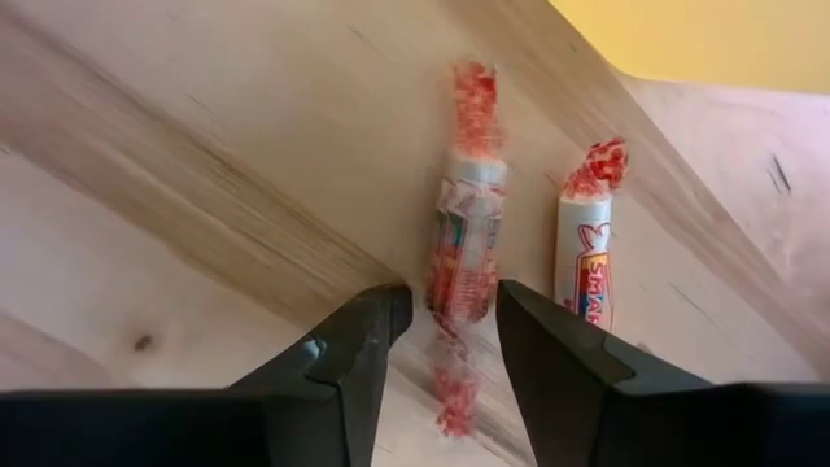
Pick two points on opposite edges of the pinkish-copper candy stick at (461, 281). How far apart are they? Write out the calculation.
Physical size ≈ 9.6 cm
Edges: (443, 432), (488, 68)
Size in the image = √((488 − 443)² + (432 − 68)²) = 367 px
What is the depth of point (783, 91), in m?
0.111
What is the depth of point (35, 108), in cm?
8.3
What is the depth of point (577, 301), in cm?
10.4
